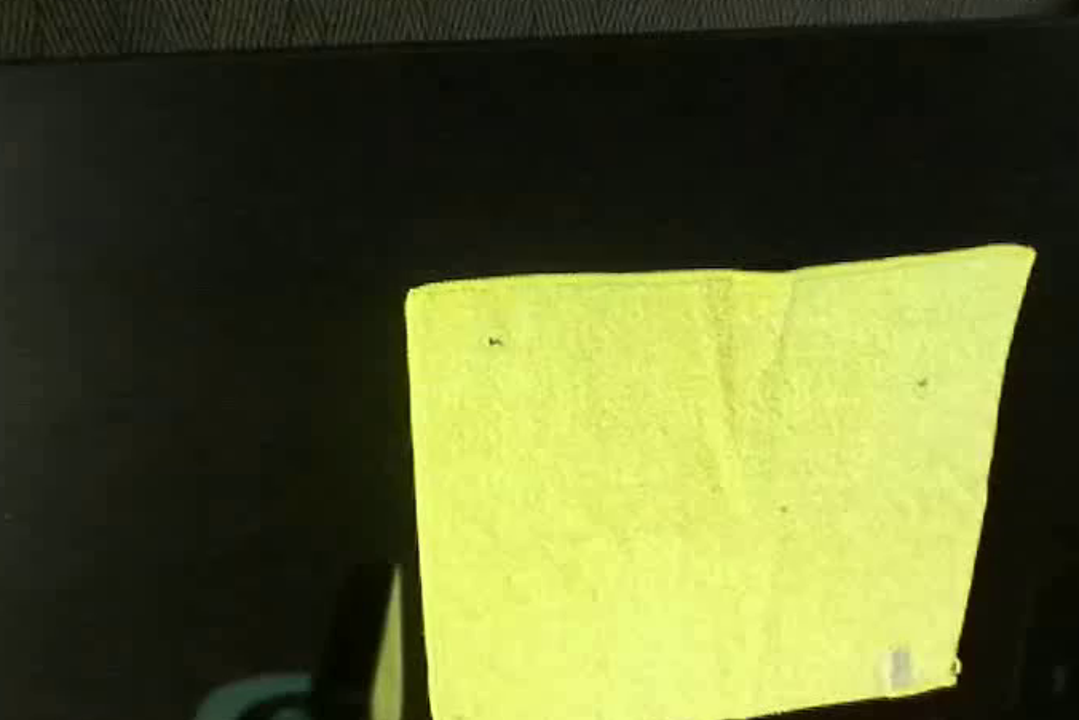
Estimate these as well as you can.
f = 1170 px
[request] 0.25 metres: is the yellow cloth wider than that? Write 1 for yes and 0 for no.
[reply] 1
